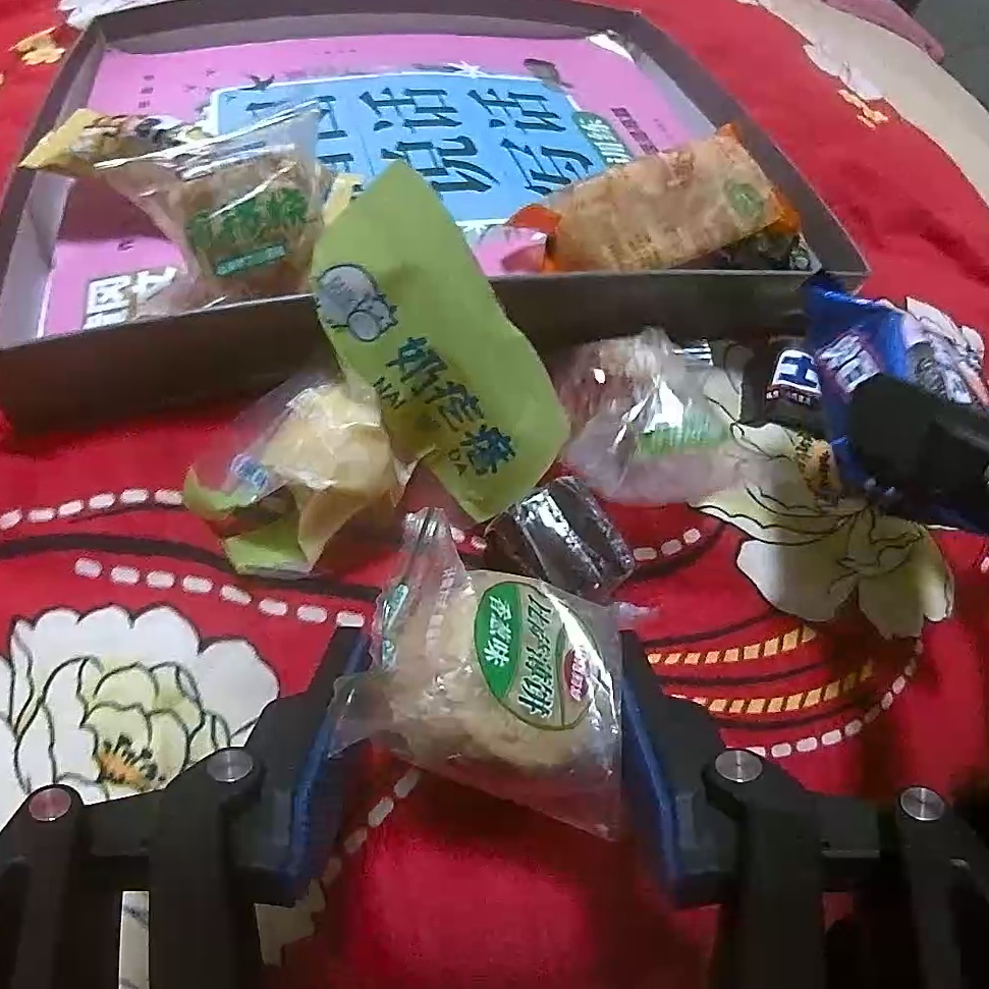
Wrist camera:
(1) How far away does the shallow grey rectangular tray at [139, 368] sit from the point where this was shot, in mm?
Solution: 135 mm
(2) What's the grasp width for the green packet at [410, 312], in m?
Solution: 0.033 m
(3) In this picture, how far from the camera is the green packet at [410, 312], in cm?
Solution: 12.9 cm
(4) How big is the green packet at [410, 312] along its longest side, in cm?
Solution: 7.6 cm
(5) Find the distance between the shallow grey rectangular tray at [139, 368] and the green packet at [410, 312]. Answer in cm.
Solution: 7.0 cm
